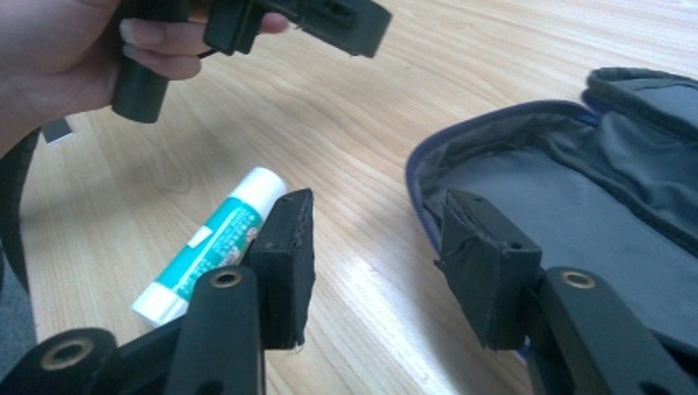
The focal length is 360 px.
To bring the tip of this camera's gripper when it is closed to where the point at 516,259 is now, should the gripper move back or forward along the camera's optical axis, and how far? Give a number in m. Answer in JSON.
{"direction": "back", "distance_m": 0.041}

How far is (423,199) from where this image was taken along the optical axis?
18.7 cm

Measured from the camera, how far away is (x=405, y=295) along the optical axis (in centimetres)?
17.1

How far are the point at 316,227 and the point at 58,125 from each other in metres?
0.27

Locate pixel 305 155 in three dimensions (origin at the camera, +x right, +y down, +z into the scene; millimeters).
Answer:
(-29, -30, 249)

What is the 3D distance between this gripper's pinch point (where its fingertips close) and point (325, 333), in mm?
76

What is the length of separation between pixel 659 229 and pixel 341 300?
15.6 centimetres

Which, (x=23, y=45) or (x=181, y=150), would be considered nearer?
(x=23, y=45)

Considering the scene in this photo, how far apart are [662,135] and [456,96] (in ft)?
0.43

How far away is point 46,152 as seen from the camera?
28.9 cm

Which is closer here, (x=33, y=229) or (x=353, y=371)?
(x=353, y=371)

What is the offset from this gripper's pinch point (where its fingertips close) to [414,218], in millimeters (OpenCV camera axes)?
(28, 3, 90)

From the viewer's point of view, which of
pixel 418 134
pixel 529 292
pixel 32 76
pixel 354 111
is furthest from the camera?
pixel 354 111

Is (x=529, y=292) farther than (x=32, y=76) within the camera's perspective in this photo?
No

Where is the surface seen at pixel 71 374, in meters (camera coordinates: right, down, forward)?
(-0.039, 0.025, 0.050)

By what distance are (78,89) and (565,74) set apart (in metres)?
0.33

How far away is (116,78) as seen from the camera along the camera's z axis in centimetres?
19.5

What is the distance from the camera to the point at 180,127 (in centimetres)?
29.0

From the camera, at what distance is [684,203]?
0.559 ft

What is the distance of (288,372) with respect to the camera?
0.15 meters

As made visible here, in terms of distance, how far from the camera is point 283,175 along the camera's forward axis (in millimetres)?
238

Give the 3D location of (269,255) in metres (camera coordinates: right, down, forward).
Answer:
(-0.016, 0.012, 0.073)

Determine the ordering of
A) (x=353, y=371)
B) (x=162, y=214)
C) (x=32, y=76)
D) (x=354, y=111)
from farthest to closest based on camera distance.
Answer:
1. (x=354, y=111)
2. (x=162, y=214)
3. (x=32, y=76)
4. (x=353, y=371)

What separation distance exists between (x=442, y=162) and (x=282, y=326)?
142 mm

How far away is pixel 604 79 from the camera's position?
21.9 centimetres

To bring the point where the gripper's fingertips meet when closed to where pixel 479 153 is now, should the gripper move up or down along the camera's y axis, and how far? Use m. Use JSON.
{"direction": "up", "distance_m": 0.034}

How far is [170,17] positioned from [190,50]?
1.7 centimetres
